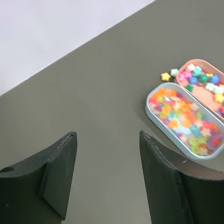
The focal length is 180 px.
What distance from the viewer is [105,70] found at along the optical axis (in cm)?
52.4

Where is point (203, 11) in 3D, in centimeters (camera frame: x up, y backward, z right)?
(33.0, -59.8, 29.9)

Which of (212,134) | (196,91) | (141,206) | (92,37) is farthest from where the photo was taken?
(92,37)

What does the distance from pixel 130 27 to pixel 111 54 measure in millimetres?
120

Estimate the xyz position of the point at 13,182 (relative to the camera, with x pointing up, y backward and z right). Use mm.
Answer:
(-20, -51, -29)

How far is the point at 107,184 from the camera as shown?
0.406 m

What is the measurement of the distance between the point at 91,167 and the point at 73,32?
36.4cm

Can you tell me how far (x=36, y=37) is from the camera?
1.448ft

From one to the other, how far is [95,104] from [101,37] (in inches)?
9.21

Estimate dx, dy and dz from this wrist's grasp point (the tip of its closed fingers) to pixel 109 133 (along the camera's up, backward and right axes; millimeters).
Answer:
(-34, -302, -2)

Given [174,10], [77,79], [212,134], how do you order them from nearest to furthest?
[212,134], [77,79], [174,10]

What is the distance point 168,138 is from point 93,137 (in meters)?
0.181

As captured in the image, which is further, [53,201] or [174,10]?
[174,10]

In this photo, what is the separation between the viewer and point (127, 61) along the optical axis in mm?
534

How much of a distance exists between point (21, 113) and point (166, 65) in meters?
0.422

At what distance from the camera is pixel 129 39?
565 mm

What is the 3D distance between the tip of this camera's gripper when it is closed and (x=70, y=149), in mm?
35

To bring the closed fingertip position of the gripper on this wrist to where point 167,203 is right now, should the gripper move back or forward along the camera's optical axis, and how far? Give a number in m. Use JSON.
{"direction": "back", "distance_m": 0.070}

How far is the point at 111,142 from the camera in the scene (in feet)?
1.452

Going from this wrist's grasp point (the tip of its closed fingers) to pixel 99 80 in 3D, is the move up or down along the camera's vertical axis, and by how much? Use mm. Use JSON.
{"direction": "up", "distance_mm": 108}

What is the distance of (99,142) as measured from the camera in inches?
17.48

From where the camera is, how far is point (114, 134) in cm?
45.0

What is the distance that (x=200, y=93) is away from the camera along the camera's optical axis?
1.569 feet

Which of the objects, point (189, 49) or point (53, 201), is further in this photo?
point (189, 49)

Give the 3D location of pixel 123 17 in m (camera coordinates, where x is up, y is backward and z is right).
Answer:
(0.303, -0.583, 0.035)

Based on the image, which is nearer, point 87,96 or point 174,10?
point 87,96

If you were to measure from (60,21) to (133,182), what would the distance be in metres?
0.425
